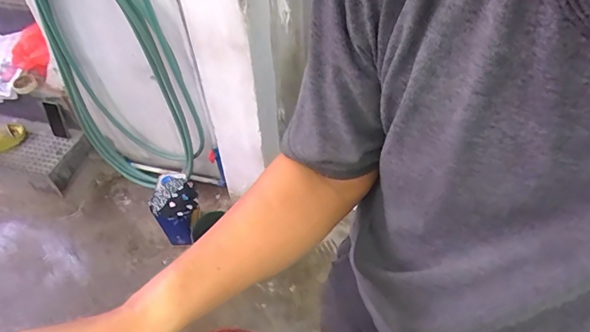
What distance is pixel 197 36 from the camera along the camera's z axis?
39.56 inches

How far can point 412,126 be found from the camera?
0.281 metres

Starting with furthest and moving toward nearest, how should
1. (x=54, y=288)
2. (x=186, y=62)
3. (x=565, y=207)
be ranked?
(x=54, y=288)
(x=186, y=62)
(x=565, y=207)

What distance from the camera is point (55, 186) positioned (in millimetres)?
1678

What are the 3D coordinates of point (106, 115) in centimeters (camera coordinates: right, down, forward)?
(-81.6, -22.1, 178.8)

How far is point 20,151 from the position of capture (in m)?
1.787

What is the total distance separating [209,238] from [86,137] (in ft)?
5.623

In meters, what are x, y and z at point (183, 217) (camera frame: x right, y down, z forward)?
(-0.390, 0.181, 1.440)

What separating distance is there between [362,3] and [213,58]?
2.917 feet

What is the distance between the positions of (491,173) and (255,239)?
206 millimetres

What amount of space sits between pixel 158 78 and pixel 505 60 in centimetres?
122.4

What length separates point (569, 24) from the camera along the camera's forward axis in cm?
19.7

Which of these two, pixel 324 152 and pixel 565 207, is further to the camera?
pixel 324 152

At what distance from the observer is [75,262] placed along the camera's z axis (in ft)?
5.148

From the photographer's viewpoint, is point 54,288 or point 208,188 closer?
point 54,288

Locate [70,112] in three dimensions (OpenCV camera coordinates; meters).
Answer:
(-1.010, -0.242, 1.853)

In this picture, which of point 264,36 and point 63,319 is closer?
point 264,36

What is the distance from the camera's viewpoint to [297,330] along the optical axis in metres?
1.336

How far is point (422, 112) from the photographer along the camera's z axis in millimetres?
272

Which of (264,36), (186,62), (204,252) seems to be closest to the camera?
(204,252)

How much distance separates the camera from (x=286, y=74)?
1.157 meters

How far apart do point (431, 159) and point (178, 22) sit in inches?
40.31

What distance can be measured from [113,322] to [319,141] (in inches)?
8.73
